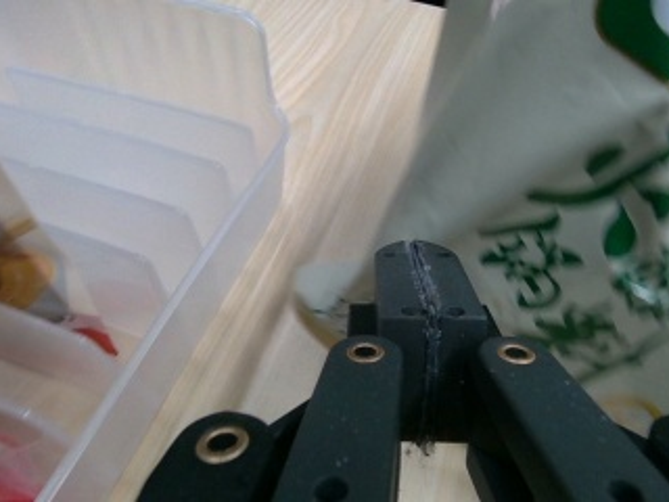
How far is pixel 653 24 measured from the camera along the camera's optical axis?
0.270 ft

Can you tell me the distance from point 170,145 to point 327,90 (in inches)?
5.98

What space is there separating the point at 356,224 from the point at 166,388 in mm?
122

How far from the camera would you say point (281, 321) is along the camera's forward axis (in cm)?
21.0

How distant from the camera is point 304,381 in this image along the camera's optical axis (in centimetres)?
19.2

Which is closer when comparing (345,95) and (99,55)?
(99,55)

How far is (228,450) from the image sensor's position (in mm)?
58

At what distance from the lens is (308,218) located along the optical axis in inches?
9.87

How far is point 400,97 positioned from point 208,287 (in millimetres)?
215

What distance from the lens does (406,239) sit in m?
0.127

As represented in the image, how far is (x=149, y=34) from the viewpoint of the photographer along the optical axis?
0.716ft

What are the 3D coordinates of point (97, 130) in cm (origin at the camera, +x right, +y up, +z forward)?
(-10.7, 5.4, 21.4)

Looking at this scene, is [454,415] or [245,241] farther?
[245,241]

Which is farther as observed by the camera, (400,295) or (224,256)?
(224,256)

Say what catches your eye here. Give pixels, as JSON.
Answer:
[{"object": "cream-and-green printed snack pouch", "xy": [598, 199]}]

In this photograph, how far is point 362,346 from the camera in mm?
73

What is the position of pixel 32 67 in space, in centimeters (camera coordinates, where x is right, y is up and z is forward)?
(-15.2, 9.2, 24.1)

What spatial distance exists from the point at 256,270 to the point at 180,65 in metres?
0.104
